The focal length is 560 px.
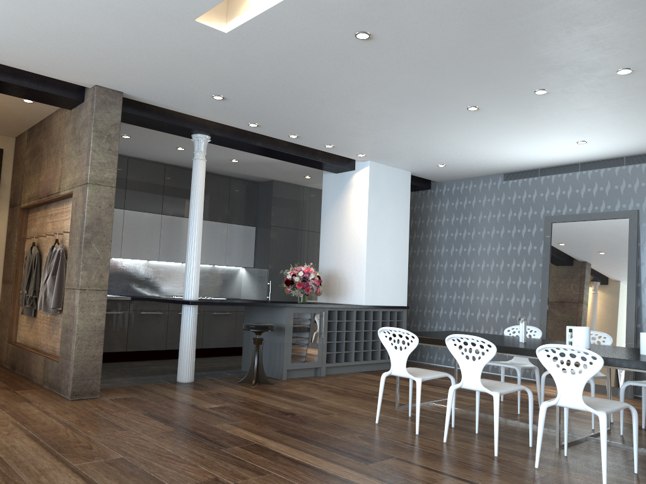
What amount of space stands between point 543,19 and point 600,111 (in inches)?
85.7

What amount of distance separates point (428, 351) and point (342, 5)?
659cm

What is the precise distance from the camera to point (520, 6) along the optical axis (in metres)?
3.62

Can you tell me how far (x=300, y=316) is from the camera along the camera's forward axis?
7091 mm

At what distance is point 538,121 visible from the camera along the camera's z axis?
5914 mm

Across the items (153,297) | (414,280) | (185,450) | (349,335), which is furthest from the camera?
(414,280)

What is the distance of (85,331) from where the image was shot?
5.25m

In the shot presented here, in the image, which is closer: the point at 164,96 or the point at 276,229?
the point at 164,96

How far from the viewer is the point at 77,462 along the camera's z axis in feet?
11.2

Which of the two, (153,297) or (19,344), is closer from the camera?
(19,344)

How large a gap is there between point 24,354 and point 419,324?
5818mm

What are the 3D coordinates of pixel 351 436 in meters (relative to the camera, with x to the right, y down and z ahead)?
(0.22, 1.50, 4.31)

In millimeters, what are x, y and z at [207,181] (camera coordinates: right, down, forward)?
(-1916, -997, 9259)

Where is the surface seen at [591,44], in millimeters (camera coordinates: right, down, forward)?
(1971, -1452, 4107)

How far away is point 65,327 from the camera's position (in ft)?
17.7

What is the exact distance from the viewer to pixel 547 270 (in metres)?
7.68

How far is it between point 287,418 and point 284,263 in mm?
5094

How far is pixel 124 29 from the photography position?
4.20 metres

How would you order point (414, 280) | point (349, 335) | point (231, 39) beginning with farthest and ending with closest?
point (414, 280) → point (349, 335) → point (231, 39)

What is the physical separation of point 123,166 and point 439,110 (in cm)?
490

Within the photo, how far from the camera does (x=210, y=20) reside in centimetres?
409

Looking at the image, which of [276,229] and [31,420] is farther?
[276,229]

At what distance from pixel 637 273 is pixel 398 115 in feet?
12.1
